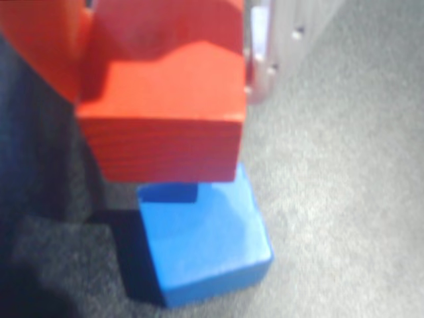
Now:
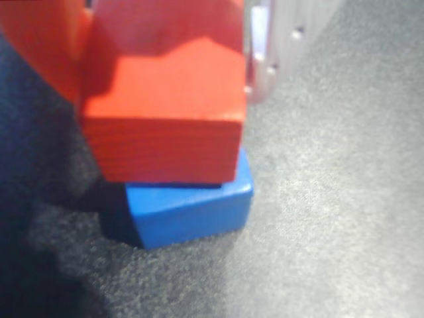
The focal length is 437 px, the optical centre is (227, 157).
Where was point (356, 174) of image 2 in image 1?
[363, 224]
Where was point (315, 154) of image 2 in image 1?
[323, 206]
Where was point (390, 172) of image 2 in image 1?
[395, 221]
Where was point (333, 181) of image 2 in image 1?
[342, 233]
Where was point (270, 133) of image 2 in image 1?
[280, 187]
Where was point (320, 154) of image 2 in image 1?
[329, 206]
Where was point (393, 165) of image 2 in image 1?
[397, 214]
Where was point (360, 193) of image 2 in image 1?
[368, 243]
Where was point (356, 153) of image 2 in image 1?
[362, 203]
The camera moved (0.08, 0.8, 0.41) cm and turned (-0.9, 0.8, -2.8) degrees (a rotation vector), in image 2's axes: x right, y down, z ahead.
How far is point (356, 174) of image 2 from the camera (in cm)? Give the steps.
Match in image 1: (363, 224)
Lens distortion: small
With the camera's turn undone = (363, 224) rotated by (0.9, -0.8, 2.8) degrees = (353, 223)
Disparity in y = 223 − 174 = 49 px
Pixels from centre = 223 − 157 = 66 px
Depth = (focal length × move down − pixels from centre × move ahead) / disparity = (437 × 0.8 − 66 × 0.41) / 49 = (349.6 − 27.06) / 49 = 322.54 / 49 = 6.6 cm
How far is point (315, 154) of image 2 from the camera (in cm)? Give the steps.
Match in image 1: (323, 206)
Lens distortion: small
With the camera's turn undone = (323, 206) rotated by (0.9, -0.8, 2.8) degrees = (314, 203)
Disparity in y = 203 − 154 = 49 px
Pixels from centre = 203 − 157 = 46 px
Depth = (focal length × move down − pixels from centre × move ahead) / disparity = (437 × 0.8 − 46 × 0.41) / 49 = (349.6 − 18.86) / 49 = 330.74 / 49 = 6.7 cm
